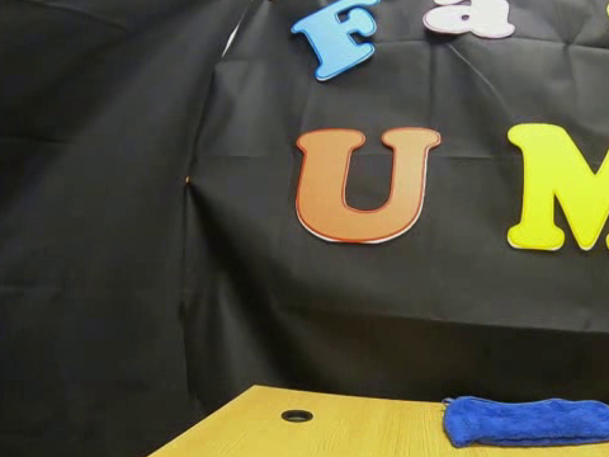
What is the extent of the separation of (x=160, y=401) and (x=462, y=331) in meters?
0.694

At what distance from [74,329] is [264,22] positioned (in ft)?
3.489

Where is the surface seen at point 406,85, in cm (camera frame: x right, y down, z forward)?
(22.3, -40.3, 91.3)

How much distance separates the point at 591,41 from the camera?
73.1cm

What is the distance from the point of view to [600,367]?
1.884ft

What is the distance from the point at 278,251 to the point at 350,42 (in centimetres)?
67.7

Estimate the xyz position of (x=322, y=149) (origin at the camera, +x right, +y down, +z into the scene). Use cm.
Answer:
(3.7, -21.2, 93.9)

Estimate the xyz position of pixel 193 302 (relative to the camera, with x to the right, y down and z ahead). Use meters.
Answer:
(-0.268, 0.187, 0.927)

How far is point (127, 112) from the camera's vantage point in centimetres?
85.6

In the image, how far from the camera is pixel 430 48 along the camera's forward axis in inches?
35.87

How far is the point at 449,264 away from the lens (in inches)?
29.11

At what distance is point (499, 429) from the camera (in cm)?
46.8

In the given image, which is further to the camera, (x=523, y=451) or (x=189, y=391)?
(x=189, y=391)

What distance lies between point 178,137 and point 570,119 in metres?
0.899

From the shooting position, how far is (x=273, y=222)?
90.7cm

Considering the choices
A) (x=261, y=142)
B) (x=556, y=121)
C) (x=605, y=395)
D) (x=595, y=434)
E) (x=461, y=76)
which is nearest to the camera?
(x=595, y=434)

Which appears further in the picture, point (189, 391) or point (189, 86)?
point (189, 86)

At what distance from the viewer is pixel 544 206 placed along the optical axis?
2.287 ft

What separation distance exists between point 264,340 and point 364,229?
0.354m

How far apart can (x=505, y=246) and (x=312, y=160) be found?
0.479 meters

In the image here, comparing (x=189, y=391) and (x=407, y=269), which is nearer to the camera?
(x=407, y=269)

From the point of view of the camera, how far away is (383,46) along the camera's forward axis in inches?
38.19

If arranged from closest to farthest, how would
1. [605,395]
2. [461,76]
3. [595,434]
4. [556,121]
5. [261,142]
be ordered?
[595,434]
[605,395]
[556,121]
[461,76]
[261,142]
